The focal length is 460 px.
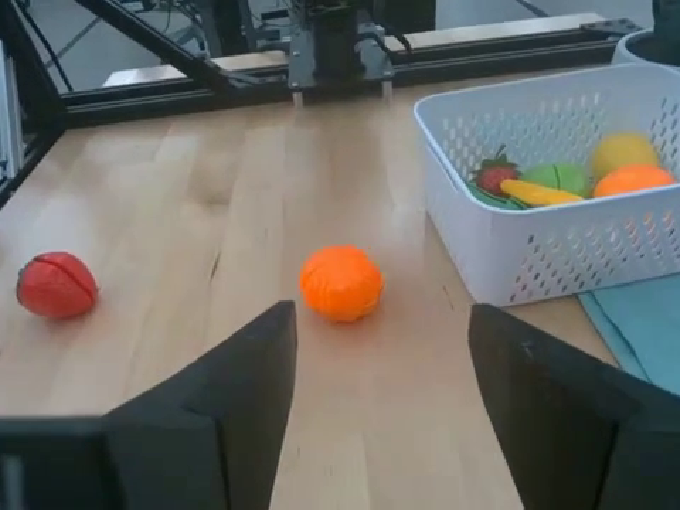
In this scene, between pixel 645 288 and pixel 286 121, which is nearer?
pixel 645 288

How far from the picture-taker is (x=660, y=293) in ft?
0.93

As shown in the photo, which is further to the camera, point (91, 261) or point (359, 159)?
point (359, 159)

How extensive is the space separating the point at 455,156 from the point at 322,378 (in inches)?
8.09

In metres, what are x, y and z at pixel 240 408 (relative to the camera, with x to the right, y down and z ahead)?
(-0.014, 0.021, 0.064)

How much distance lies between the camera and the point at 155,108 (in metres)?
0.56

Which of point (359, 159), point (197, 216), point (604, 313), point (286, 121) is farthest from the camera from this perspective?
point (286, 121)

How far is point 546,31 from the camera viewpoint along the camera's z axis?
1.962 ft

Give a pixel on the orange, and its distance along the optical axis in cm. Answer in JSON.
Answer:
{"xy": [342, 284], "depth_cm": 28.2}

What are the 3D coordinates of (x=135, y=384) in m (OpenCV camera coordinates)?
(-0.125, 0.079, 0.281)

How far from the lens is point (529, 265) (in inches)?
10.31

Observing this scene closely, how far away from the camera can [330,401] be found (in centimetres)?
26.0

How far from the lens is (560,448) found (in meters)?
0.07

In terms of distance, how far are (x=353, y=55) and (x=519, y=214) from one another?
38.6 centimetres

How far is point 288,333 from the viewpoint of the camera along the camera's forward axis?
89 millimetres

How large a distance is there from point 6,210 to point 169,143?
6.70 inches

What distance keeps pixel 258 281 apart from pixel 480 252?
0.522 ft

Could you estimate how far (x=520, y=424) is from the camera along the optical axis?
83 mm
